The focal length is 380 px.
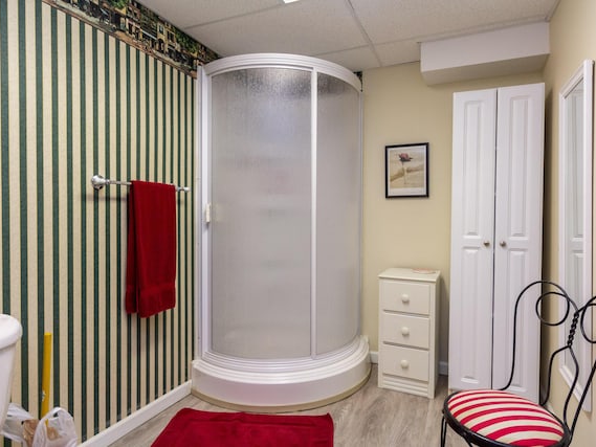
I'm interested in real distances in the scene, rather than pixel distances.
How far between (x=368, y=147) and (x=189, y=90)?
140 cm

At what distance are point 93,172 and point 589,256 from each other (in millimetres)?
2239

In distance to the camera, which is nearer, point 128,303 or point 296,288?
point 128,303

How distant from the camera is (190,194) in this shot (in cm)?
256

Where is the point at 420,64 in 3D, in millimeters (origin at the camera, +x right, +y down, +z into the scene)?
(894, -1160, 2758)

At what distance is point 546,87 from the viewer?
235 cm

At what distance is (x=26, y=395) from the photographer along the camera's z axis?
5.42 feet

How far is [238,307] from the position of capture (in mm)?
2510

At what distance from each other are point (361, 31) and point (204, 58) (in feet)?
3.59

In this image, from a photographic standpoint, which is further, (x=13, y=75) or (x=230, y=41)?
(x=230, y=41)

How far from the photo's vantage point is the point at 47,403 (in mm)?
1659

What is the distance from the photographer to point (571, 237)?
5.79 ft

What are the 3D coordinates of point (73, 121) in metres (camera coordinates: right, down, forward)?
(-1.04, -0.47, 1.82)

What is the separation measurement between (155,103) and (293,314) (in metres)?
1.55

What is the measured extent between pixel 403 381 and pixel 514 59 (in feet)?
7.27

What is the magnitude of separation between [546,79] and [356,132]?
1261 mm

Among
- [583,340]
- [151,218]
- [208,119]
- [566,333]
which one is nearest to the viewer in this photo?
[583,340]

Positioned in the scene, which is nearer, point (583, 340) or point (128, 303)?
point (583, 340)

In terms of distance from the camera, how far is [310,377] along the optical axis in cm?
241

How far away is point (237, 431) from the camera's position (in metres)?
2.11

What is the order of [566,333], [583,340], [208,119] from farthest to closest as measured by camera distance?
[208,119] > [566,333] > [583,340]

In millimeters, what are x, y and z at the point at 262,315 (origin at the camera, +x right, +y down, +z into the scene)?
(-228, 595, 2477)

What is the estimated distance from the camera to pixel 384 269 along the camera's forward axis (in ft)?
9.92
